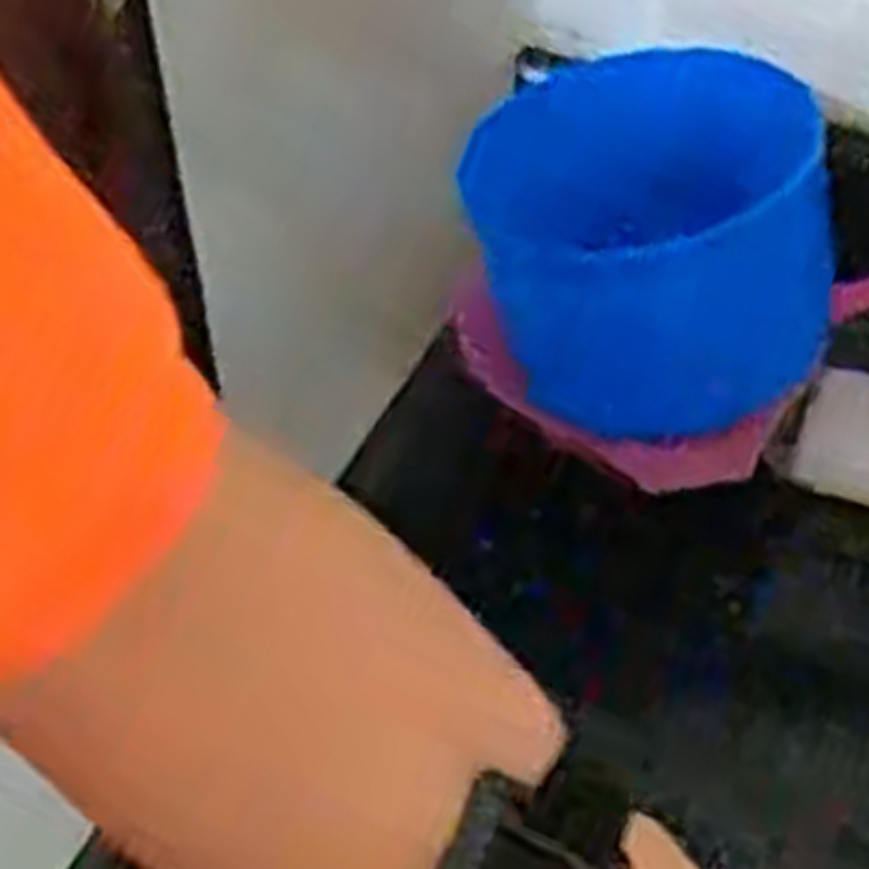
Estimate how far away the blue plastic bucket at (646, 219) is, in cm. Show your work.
Edge pixels: (643, 48), (643, 442)
Real size ≈ 11.8 cm
Size in pixels = 442 − 48 = 394 px
Focal length ≈ 1720 px
Depth = focal length × real size ÷ size in pixels = 1720 × 11.8 ÷ 394 = 51.5 cm
